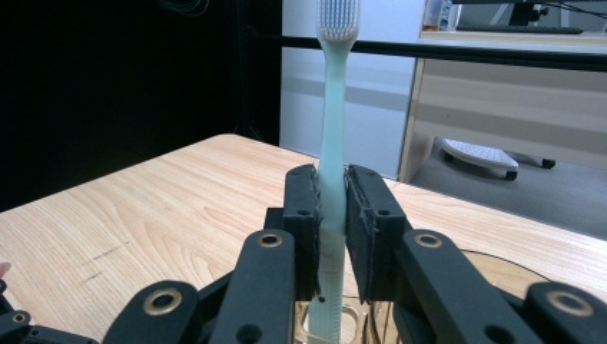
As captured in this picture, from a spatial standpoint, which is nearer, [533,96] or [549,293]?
[549,293]

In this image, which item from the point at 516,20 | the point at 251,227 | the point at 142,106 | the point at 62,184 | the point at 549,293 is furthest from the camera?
the point at 516,20

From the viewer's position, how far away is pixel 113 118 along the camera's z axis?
1222 mm

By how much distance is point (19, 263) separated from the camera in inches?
10.22

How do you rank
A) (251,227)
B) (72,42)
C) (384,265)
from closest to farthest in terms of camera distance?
1. (384,265)
2. (251,227)
3. (72,42)

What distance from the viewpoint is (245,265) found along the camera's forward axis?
6.2cm

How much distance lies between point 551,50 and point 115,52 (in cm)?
142.7

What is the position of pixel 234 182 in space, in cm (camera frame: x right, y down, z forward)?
(-8.6, 1.4, 39.0)

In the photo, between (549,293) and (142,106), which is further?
(142,106)

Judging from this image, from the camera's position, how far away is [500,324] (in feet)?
0.158

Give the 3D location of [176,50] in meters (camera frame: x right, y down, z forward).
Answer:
(-0.544, -0.521, 1.336)

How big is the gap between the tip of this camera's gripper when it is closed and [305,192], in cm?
2.6

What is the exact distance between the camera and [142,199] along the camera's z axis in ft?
1.155

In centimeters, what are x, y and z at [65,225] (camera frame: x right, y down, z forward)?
(-23.6, 5.4, 30.7)

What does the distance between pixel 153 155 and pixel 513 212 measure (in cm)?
169.5

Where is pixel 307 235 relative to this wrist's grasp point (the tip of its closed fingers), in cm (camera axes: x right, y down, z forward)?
(-0.8, 0.9, -3.6)

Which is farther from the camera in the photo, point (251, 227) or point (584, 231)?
point (584, 231)

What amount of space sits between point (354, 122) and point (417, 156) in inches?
17.44

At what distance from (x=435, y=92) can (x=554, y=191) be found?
943 millimetres

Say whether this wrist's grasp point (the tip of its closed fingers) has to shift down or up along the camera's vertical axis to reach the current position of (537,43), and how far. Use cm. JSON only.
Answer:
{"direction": "up", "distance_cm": 42.5}

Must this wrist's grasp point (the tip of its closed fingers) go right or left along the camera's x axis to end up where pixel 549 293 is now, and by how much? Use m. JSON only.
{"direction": "right", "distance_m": 0.036}

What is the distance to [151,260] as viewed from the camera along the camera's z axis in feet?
0.865

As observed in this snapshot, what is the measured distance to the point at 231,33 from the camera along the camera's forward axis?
1.384m

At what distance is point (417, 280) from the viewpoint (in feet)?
0.204

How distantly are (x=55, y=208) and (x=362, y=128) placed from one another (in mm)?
1382

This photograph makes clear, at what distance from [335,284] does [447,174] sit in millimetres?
1908

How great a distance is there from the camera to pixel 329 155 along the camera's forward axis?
0.100m
